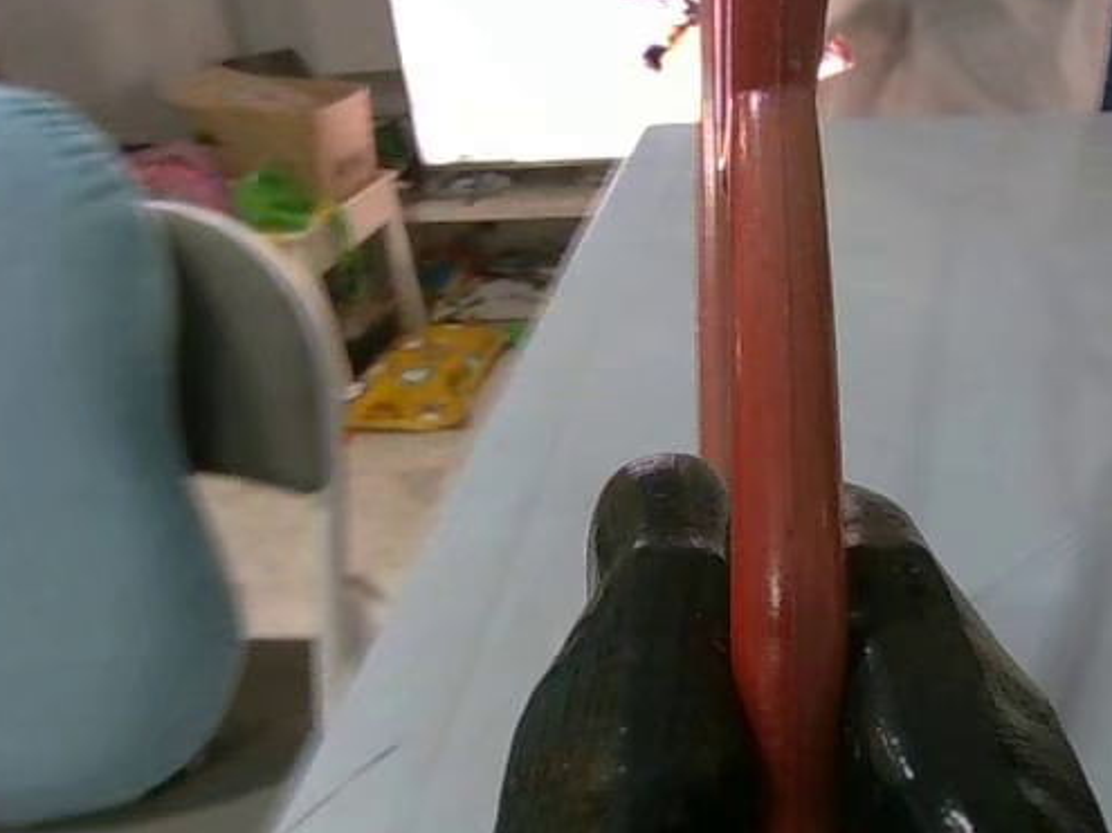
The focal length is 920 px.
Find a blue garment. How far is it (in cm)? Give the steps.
Position in the image: (102, 609)
Endpoints: (106, 144), (106, 807)
Size in the image = 807 − 144 = 663 px
Physical size ≈ 43.5 cm
Depth = focal length × physical size / size in the image = 920 × 43.5 / 663 = 60.4 cm
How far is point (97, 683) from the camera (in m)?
0.581
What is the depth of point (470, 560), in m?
0.296
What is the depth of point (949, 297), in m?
0.444
